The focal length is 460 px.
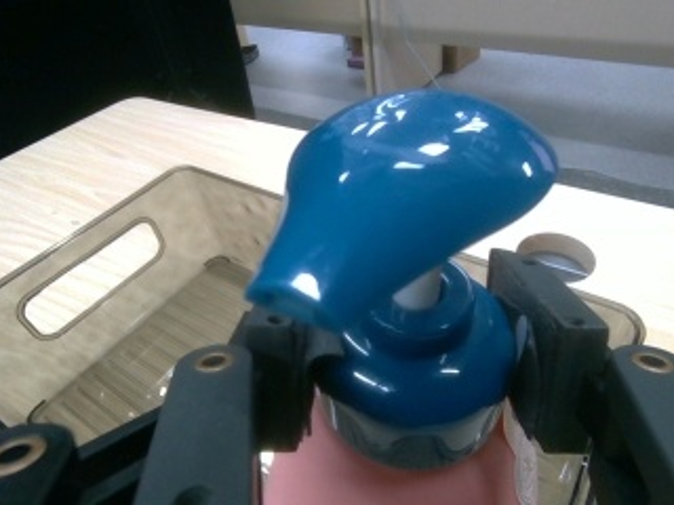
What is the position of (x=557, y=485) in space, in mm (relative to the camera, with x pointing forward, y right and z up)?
(195, 97, -102)

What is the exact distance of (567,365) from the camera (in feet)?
0.206

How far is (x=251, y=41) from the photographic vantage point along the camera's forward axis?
8.933 ft

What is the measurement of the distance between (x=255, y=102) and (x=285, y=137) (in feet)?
5.793

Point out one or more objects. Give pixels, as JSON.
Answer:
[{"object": "bin", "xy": [74, 316]}, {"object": "pump bottle", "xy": [380, 476]}]

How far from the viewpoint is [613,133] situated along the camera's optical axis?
153.0 centimetres

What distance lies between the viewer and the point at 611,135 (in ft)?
5.001

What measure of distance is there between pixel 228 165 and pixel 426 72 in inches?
64.21

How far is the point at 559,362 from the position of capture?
6.3 centimetres

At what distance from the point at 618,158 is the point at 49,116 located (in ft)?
5.216

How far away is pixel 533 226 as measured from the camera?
31.9 centimetres

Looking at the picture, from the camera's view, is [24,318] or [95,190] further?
[95,190]

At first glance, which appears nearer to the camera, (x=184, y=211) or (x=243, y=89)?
(x=184, y=211)

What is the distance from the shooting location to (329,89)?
209.1 cm

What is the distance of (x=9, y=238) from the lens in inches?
15.38

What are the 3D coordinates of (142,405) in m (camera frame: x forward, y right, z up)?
(0.252, -0.105, -0.083)

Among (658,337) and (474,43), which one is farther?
(474,43)

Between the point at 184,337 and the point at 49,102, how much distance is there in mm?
1012
